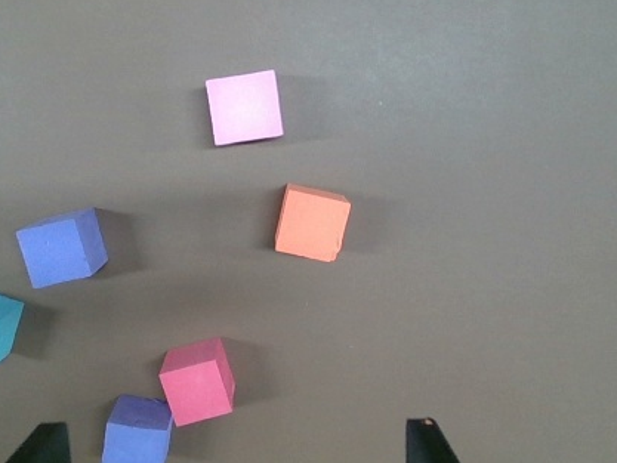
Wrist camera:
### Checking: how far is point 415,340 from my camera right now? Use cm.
62.6 cm

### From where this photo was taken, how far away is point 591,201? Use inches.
23.7 in

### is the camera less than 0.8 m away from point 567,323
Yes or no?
yes

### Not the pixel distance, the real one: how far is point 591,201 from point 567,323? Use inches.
5.2 in

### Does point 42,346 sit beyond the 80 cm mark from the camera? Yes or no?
no

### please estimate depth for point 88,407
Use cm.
62.6 cm

